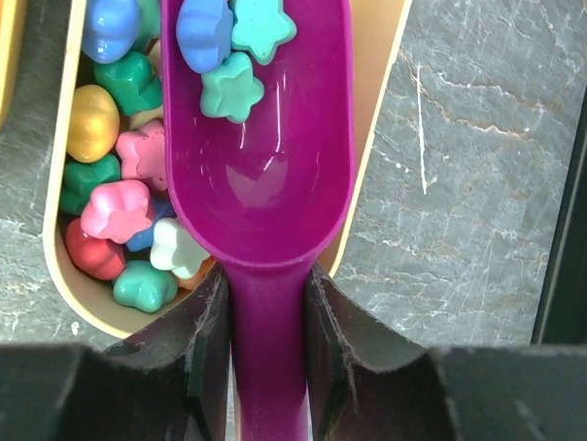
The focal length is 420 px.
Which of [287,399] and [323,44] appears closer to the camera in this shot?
[287,399]

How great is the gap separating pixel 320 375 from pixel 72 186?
0.097 meters

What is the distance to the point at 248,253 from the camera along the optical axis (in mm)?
125

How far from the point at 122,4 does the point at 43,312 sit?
11.5cm

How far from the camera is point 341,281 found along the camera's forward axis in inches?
8.93

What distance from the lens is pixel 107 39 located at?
117 millimetres

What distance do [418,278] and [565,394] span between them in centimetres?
23.2

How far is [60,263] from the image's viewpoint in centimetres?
12.0

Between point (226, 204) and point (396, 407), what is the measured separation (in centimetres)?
10.5

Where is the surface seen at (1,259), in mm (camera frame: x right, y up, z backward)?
(-104, -14, -144)

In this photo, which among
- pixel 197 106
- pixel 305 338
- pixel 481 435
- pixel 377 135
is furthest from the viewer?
pixel 377 135

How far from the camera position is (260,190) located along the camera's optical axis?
147 mm

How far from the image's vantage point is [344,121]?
0.138m

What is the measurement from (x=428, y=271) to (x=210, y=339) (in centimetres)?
20.2

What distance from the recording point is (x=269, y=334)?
0.121 metres

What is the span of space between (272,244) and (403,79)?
124mm

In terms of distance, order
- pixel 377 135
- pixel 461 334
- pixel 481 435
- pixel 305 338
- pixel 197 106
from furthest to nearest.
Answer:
pixel 461 334
pixel 377 135
pixel 197 106
pixel 305 338
pixel 481 435

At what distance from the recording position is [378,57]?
15.3 centimetres

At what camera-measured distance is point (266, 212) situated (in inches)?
5.67

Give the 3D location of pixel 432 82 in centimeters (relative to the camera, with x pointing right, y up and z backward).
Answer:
(7.1, 7.1, -21.8)

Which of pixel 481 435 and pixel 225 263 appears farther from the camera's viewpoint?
pixel 225 263

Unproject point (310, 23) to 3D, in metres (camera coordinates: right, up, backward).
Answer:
(0.006, 0.066, -0.142)

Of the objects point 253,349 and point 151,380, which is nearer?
point 151,380
